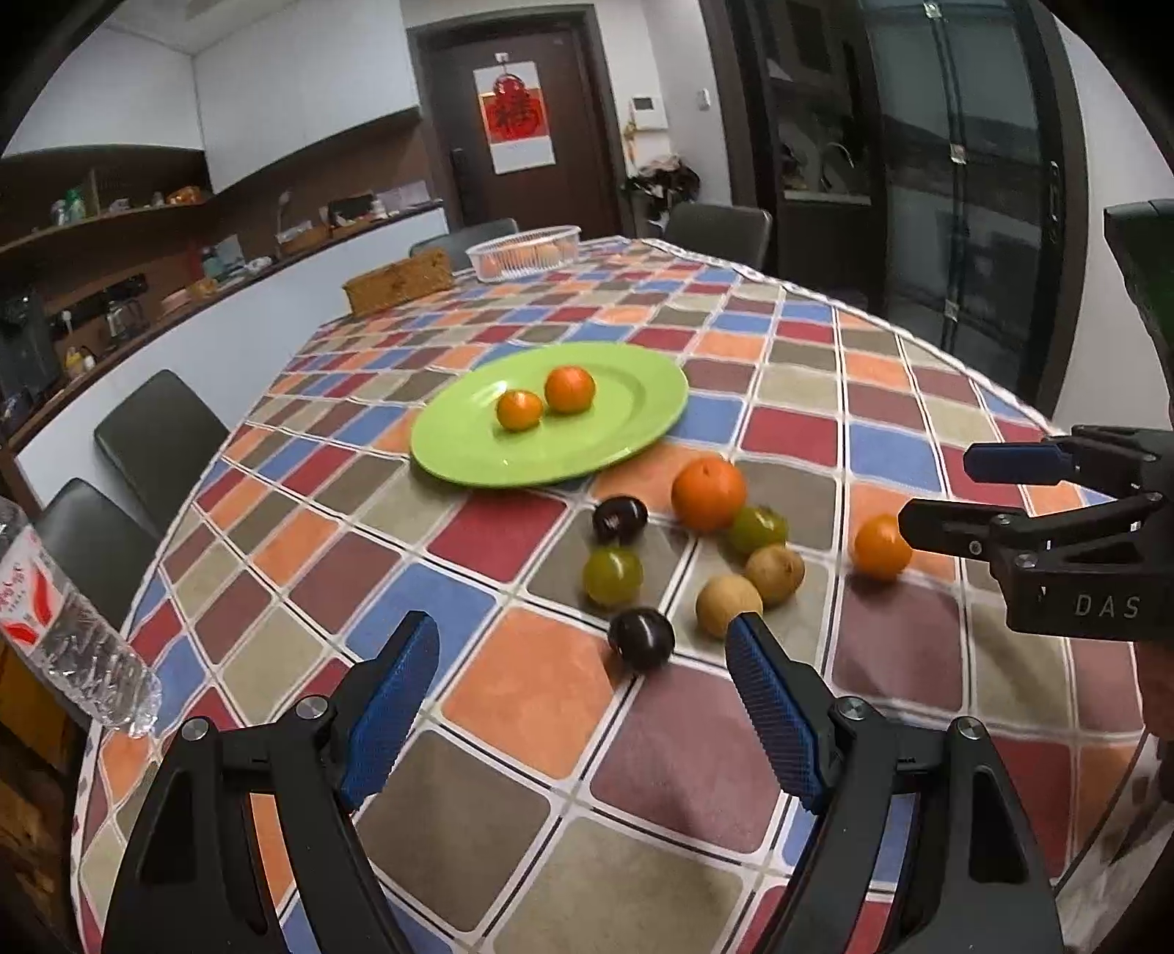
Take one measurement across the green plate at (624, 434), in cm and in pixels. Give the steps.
Physical span ≈ 21.3 cm
Opposite edges: (409, 445), (688, 385)
Span in the image = √((688 - 409)² + (445 - 385)²) = 285 px
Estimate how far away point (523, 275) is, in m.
0.850
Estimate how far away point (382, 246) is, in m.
1.611
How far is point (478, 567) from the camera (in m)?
0.242
